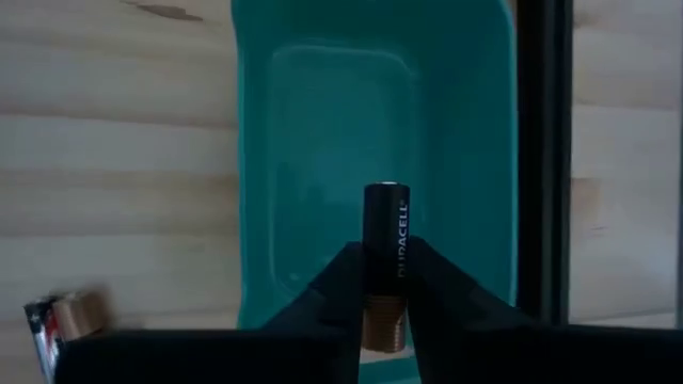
- How far does point x=507, y=56 sit from point x=286, y=130 (mm)? Number only.
= 101
- How far are point x=52, y=148 and point x=418, y=69 from each other (mm)? Number only.
= 173
- Can you see whether point x=418, y=69 or point x=507, y=56 is farther from the camera?
= point x=418, y=69
- How far is point x=159, y=170 to point x=13, y=170 (mm)? Number only.
= 56
- Give me the range from the camera to point x=286, y=130. Use mm. Number only.
= 169
- Let me know the depth of point x=52, y=148. Use mm. Number only.
= 148
- Estimate depth: point x=441, y=162. Use mm. Number only.
= 174
